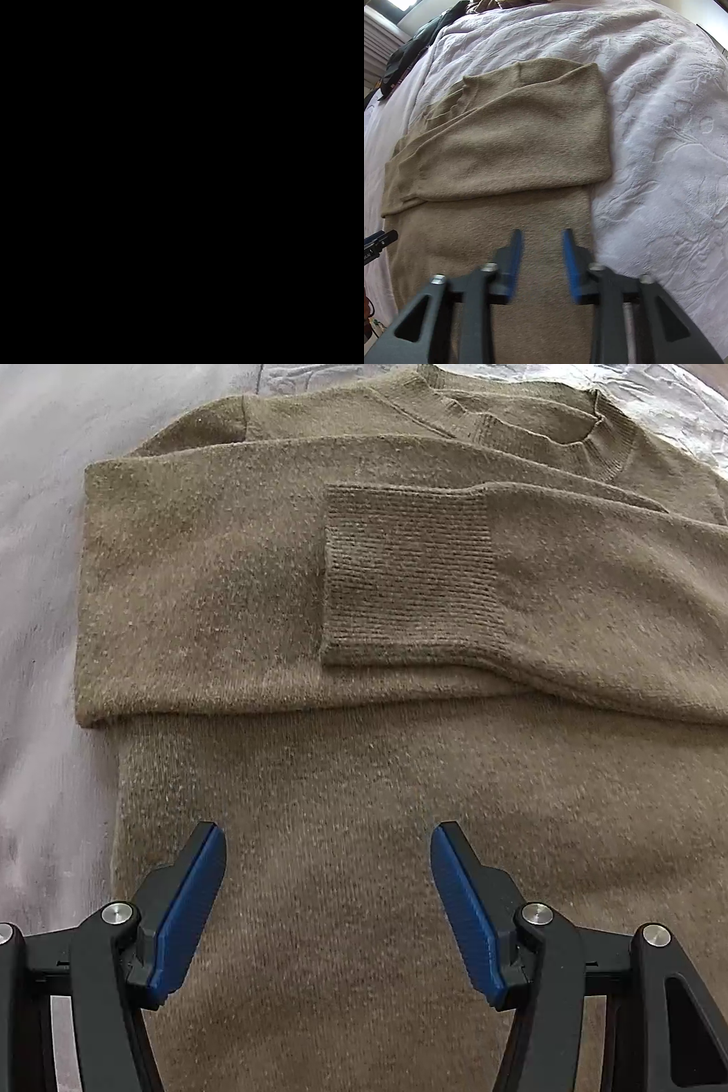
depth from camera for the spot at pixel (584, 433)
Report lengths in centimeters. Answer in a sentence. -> By my estimate, the spot at pixel (584, 433) is 22.1 centimetres from the camera.
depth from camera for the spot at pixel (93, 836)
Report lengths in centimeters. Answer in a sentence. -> By my estimate, the spot at pixel (93, 836) is 16.2 centimetres from the camera.
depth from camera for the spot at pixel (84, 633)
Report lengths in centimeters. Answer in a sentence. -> By my estimate, the spot at pixel (84, 633) is 17.5 centimetres from the camera.
